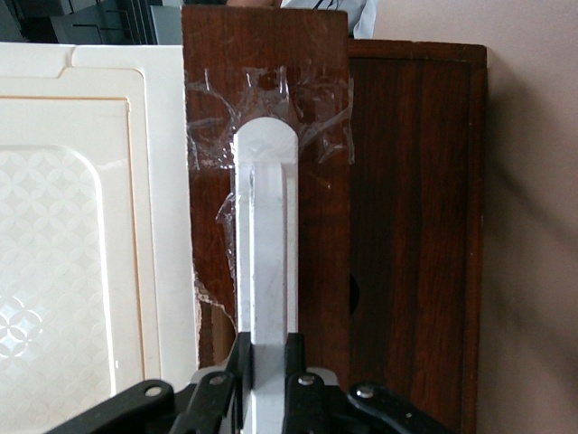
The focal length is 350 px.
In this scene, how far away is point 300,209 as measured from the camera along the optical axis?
170mm

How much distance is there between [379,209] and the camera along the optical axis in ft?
0.818

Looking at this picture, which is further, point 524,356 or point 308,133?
point 524,356

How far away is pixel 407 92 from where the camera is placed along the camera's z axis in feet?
0.796

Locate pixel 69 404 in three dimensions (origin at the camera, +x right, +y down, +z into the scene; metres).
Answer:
(-0.161, 0.133, 0.253)

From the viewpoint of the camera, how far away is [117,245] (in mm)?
242

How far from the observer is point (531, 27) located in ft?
0.689

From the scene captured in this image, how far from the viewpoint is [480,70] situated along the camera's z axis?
0.808 ft

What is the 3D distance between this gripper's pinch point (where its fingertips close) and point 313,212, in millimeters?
62

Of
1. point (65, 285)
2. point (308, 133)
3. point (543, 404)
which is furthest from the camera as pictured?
point (65, 285)

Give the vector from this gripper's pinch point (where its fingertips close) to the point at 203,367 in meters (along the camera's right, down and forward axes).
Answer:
(-0.051, 0.052, 0.087)

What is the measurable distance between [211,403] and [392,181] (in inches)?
7.62

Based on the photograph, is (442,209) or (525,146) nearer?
(525,146)

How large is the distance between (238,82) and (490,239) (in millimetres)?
209

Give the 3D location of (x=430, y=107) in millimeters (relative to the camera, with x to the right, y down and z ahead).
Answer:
(97, -81, 245)

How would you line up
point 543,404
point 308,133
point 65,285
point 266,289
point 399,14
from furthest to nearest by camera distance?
point 399,14 > point 65,285 > point 543,404 > point 308,133 > point 266,289

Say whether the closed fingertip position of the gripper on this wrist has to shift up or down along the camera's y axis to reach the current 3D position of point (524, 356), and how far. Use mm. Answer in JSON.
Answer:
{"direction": "down", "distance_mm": 34}

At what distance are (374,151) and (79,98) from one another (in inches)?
7.87

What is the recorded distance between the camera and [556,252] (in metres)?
0.196

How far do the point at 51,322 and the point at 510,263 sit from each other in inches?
12.60

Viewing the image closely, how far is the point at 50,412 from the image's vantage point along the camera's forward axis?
0.253m

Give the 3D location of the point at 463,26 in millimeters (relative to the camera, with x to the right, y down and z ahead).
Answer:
(138, -156, 278)

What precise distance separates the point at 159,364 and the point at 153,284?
61 millimetres

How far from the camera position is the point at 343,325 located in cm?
18.0

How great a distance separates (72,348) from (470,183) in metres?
0.309

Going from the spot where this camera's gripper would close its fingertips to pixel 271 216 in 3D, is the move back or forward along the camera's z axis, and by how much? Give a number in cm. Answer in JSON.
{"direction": "back", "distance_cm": 3.1}

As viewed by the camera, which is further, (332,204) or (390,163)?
(390,163)
